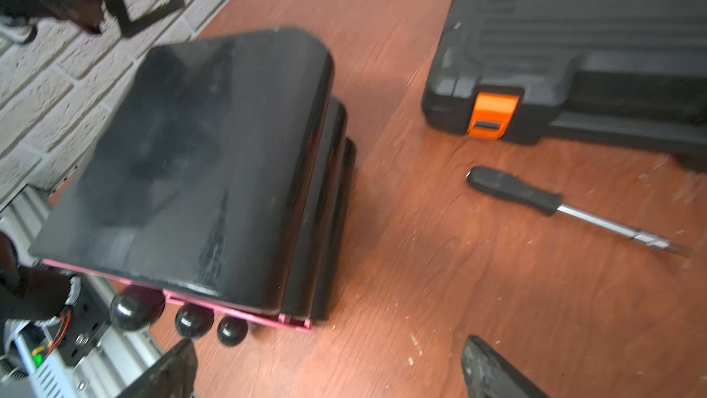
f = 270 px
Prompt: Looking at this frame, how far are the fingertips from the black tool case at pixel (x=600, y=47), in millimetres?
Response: 348 millimetres

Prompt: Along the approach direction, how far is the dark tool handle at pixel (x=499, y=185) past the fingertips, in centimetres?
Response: 19.7 centimetres

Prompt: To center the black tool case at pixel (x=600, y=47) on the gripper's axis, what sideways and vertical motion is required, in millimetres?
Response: 250 millimetres to the right, then 98 millimetres up

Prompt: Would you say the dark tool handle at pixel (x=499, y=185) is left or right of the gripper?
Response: Right

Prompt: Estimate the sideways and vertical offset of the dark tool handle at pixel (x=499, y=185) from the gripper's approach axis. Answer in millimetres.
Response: 177 millimetres to the right, then 23 millimetres down

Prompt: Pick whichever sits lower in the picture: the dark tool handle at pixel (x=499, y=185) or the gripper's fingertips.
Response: The gripper's fingertips

